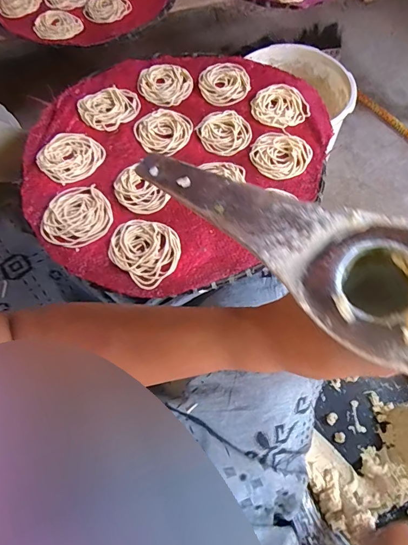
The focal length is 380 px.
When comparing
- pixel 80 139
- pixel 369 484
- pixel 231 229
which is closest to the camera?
pixel 231 229

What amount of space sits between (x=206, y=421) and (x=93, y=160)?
0.316m

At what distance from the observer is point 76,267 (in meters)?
0.398

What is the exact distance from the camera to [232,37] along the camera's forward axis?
3.960 ft

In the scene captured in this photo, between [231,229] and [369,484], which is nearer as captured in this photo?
[231,229]

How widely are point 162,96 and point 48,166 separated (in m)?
0.170

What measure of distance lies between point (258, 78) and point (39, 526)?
514mm

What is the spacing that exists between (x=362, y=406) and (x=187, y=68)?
626 mm

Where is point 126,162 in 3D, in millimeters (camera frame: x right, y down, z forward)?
(-89, -131, 453)

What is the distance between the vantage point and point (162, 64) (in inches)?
20.10

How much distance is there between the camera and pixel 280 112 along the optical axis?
466mm

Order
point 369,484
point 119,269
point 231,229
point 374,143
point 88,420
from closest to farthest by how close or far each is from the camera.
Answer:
point 231,229
point 88,420
point 119,269
point 369,484
point 374,143

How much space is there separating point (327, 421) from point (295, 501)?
253mm

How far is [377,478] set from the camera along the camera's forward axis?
24.34 inches

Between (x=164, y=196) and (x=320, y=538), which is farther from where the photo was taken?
(x=320, y=538)

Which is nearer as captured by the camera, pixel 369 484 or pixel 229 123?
pixel 229 123

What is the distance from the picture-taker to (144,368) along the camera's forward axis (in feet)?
0.913

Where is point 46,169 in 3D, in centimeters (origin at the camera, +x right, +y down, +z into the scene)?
(-17.5, -11.8, 44.6)

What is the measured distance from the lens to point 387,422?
664 millimetres

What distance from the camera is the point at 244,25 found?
3.869ft

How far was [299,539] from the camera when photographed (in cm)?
47.6

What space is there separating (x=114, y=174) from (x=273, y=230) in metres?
0.310

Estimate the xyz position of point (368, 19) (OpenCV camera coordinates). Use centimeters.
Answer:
(53.2, -82.0, 112.2)
